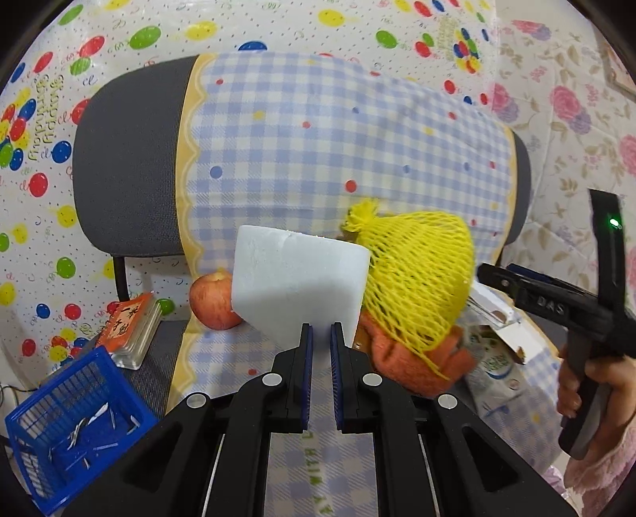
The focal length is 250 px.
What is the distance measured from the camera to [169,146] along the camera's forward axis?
0.22 m

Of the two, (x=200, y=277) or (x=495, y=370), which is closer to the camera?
(x=495, y=370)

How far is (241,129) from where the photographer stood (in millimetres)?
233

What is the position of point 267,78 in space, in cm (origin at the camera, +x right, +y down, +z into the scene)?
(-6.2, -22.8, 22.0)

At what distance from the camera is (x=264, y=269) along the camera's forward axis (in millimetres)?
145

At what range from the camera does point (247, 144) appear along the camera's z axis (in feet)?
0.79

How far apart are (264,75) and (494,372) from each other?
0.42 m

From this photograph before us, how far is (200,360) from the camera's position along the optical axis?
0.783ft

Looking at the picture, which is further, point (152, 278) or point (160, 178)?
point (152, 278)

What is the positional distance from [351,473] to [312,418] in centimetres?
6.3

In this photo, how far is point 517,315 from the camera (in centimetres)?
34.5

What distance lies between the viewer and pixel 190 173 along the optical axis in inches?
9.25

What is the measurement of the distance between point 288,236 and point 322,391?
0.16 meters

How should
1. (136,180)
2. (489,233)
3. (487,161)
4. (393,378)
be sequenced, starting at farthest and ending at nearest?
(489,233) > (487,161) > (136,180) > (393,378)

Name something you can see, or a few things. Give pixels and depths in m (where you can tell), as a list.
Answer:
- red apple (213, 302): 0.258 m
- white foam block (298, 278): 0.132 m
- yellow foam fruit net (417, 278)
- blue basket (80, 422)
- red-labelled clear box (131, 330)
- orange cloth (413, 358): 0.206 m

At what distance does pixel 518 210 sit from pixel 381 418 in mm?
543

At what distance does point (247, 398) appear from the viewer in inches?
2.49

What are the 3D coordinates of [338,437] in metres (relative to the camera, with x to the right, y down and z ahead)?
(0.016, 0.144, 0.176)
